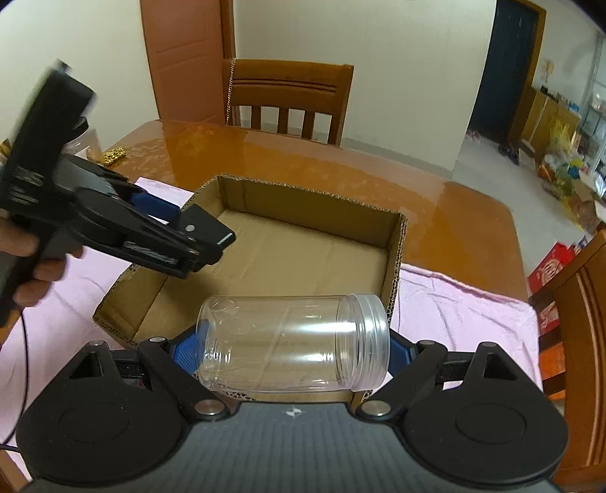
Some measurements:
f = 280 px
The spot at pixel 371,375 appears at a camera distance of 11.0 cm.
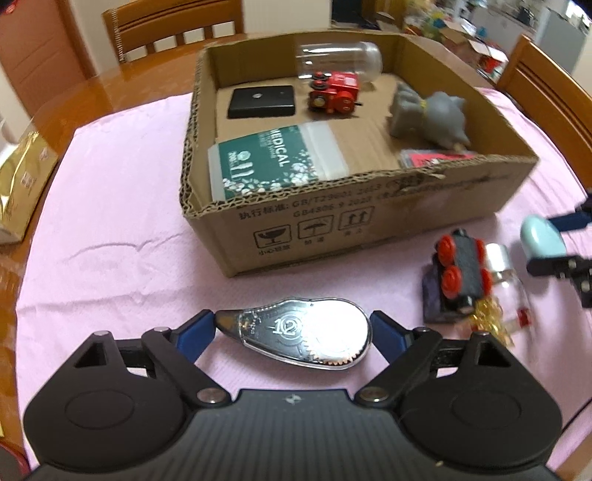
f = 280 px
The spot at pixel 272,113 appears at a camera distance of 24.5 cm.
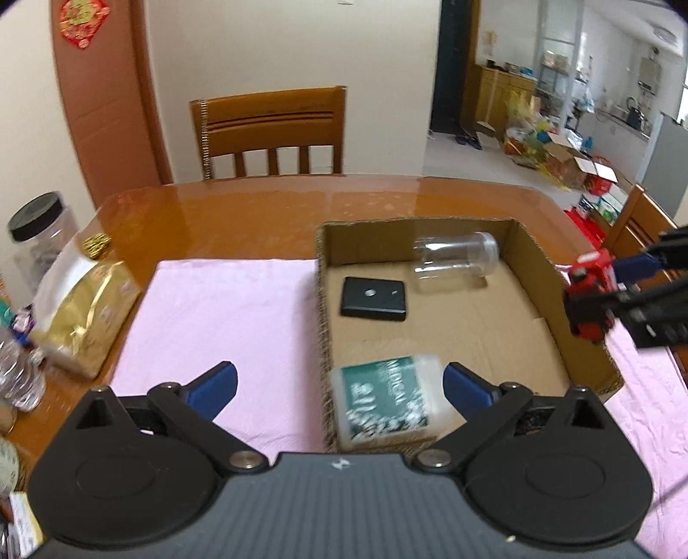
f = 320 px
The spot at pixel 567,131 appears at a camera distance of 257.5 cm.
